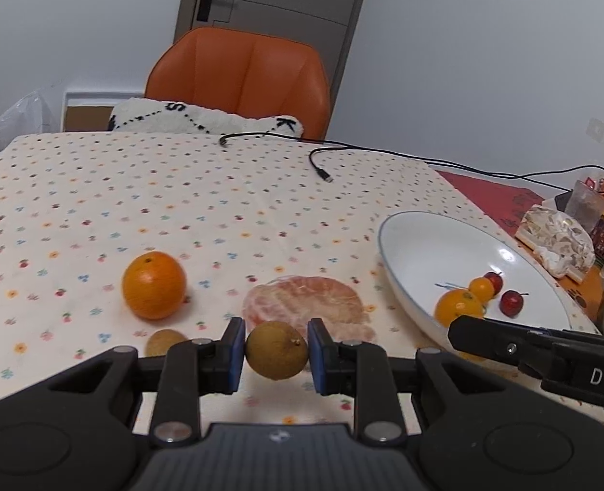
From the camera's point of view, which is nearer: point 21,217 or point 163,278?
=> I'd say point 163,278.
From the camera's point of view, which is nearer: point 90,91 or point 63,207?
=> I'd say point 63,207.
From the camera's point of view, which is nearer: point 325,59 or point 266,116?
=> I'd say point 266,116.
Tell me how far into the scene point 241,148 sits, measured from the camera. A rough figure will do.
=> Roughly 49 centimetres.
Point 21,217 and point 90,91: distance? A rough figure will do.
=> 148 centimetres or so.
